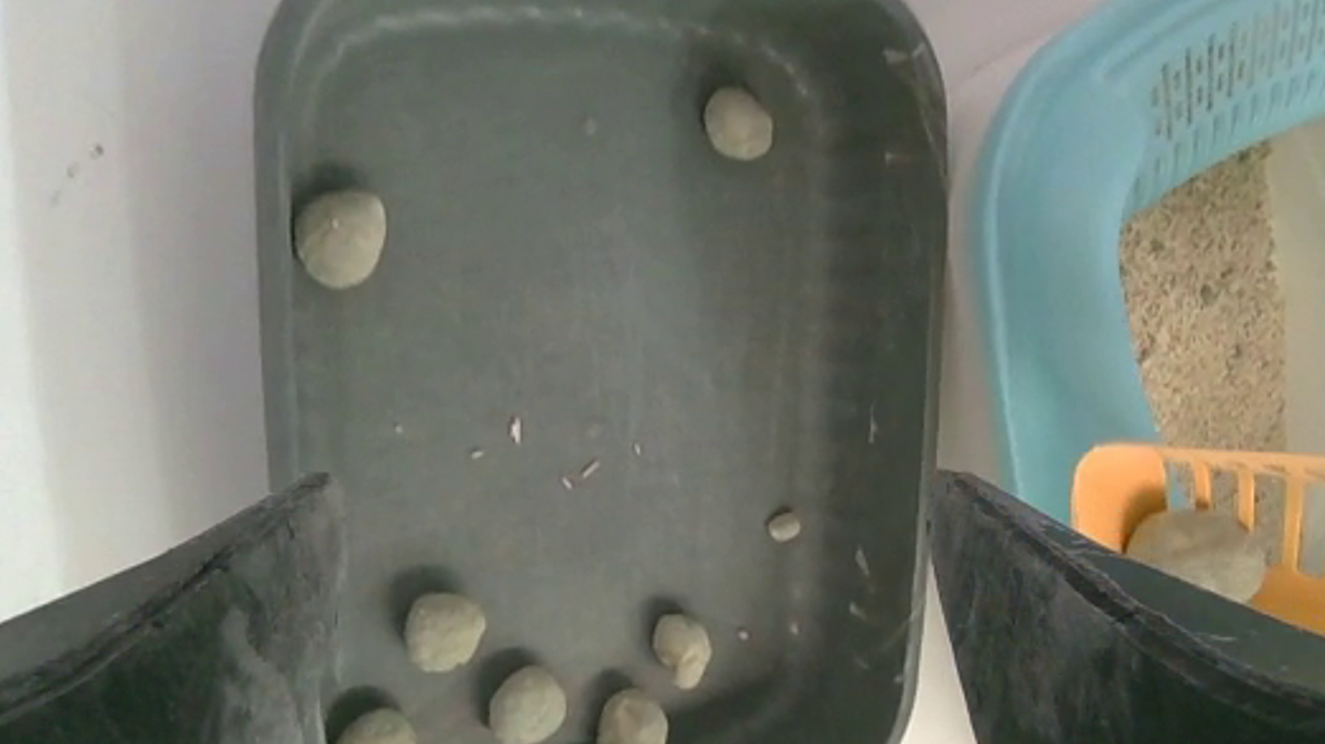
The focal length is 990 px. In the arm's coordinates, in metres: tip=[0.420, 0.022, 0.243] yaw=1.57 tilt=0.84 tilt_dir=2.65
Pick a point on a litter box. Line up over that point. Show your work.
Litter box: at (628, 344)
Going straight down, the gripper lands at: (344, 337)
Offset right in the image ≈ 0.112 m
Offset up in the image ≈ -0.010 m
Image right, in the arm's axes = (cos(yaw), sin(yaw)) = (cos(1.57), sin(1.57)) = (0.001, 1.000)
Image up, in the arm's axes = (-sin(yaw), cos(yaw)) = (-1.000, 0.001)
Move = offset right · image right + offset up · image up = 0.112 · (0.001, 1.000) + (-0.010) · (-1.000, 0.001) = (0.010, 0.112) m
Goal = tip + move = (0.420, 0.022) + (0.010, 0.112) = (0.430, 0.134) m
Length of the move = √(0.010² + 0.112²) = 0.112 m
Lined up before moving (within 0.02 m)? 0.112 ≥ 0.02, so no
